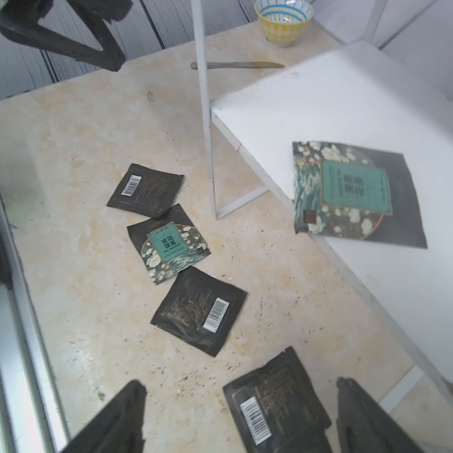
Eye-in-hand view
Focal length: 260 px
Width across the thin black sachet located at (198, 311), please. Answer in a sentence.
The span of the thin black sachet located at (198, 311) from edge to edge is 8.3cm.
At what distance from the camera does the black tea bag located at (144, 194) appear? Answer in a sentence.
The black tea bag located at (144, 194) appears at a camera distance of 36.7cm.
